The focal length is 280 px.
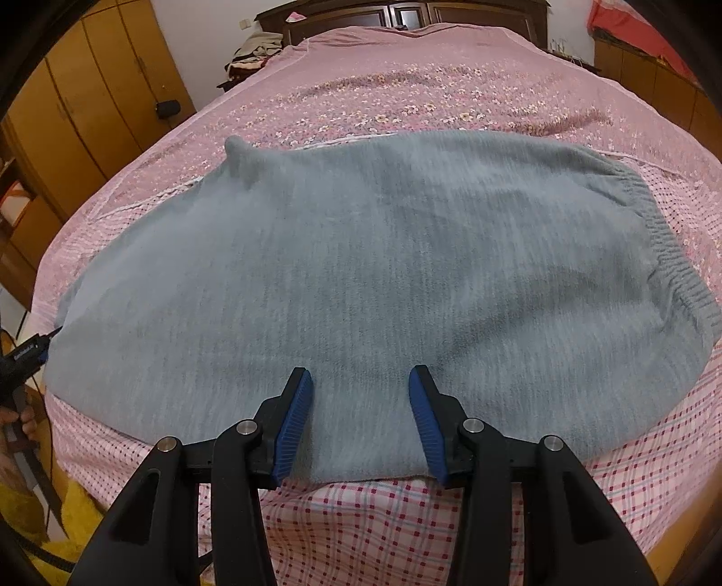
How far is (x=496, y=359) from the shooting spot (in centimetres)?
8.9

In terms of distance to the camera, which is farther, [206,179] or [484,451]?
[206,179]

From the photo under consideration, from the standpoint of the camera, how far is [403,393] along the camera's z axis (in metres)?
0.097

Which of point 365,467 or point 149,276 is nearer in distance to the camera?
point 365,467

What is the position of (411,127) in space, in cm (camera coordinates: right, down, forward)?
(3.7, -13.1, 17.4)

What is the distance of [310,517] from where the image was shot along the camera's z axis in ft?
0.260

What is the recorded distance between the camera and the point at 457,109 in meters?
0.188

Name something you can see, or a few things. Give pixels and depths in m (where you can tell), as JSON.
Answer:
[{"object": "ribbed elastic waistband", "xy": [668, 253]}, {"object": "grey-blue knitted pants", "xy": [361, 280], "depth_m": 0.118}]

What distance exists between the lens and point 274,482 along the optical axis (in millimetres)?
61

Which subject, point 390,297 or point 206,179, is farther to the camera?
point 206,179

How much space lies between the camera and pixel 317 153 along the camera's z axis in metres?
0.158

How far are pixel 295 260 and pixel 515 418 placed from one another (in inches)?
4.57

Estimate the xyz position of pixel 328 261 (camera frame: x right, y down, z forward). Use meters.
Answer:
(-0.015, -0.019, 0.126)

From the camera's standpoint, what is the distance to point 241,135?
257 millimetres

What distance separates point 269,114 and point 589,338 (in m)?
0.379

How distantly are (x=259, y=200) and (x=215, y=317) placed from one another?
77 millimetres

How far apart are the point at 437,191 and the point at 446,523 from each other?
140 millimetres

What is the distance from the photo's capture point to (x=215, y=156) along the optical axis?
0.240 m
